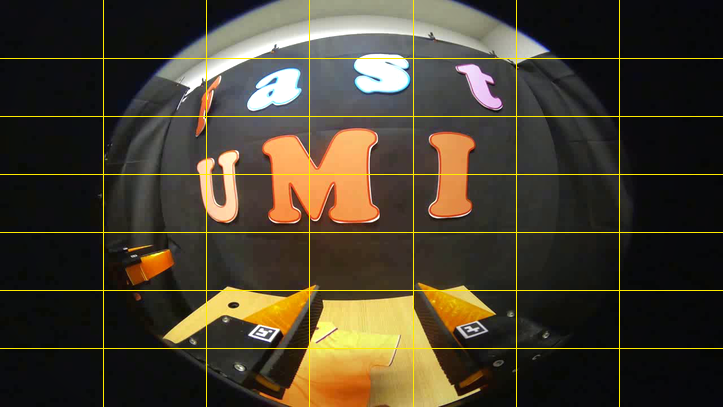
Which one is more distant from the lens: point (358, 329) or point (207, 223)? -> Point (207, 223).
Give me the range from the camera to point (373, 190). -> Roughly 52.7cm.
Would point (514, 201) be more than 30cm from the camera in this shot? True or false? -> True.
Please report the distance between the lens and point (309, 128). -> Roughly 49.9cm.
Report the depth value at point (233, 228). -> Roughly 57.0cm.
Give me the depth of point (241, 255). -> Roughly 59.1cm.
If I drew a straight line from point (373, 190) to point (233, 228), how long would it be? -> Roughly 55.3cm.
